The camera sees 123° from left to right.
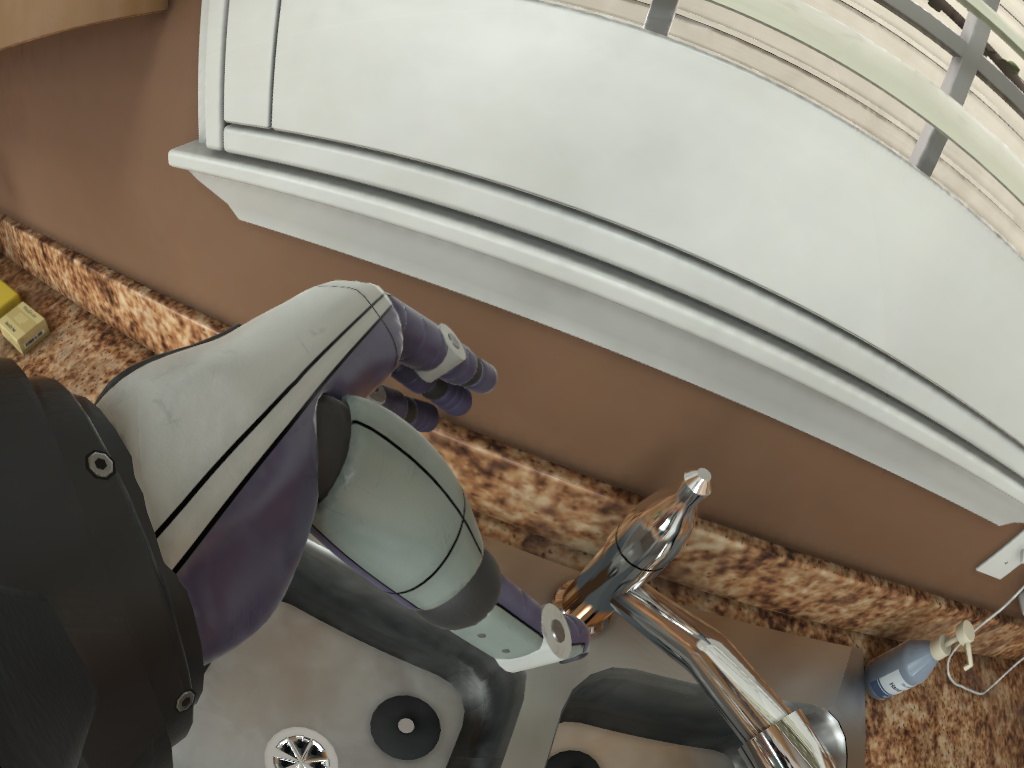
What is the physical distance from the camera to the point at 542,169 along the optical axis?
234mm

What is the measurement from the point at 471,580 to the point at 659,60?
0.744ft

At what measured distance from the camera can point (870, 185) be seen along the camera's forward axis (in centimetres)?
17.9

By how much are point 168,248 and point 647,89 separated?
0.499m

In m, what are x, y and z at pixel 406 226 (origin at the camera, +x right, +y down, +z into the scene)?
(-0.065, -0.096, 0.276)

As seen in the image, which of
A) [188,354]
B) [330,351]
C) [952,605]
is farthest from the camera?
[952,605]

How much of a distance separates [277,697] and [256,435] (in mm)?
558

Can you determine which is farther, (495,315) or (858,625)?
(858,625)

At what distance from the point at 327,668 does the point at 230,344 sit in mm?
550

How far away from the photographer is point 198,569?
47mm

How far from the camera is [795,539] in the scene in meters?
0.402

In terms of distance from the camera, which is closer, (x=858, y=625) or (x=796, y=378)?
(x=796, y=378)

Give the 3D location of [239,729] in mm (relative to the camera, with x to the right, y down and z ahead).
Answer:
(-309, 391, 377)

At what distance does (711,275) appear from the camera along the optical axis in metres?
0.244

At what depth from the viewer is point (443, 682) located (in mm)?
486

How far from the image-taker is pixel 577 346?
347 millimetres

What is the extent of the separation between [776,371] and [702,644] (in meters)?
0.177

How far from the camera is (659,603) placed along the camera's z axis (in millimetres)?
310

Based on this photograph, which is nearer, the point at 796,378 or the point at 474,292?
the point at 796,378

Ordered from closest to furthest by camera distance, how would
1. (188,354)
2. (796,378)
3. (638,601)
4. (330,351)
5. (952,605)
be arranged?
1. (188,354)
2. (330,351)
3. (796,378)
4. (638,601)
5. (952,605)

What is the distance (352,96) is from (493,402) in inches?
10.44

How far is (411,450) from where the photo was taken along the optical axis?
8.6 centimetres

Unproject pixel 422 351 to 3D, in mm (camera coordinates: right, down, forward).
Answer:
(-28, -10, 150)
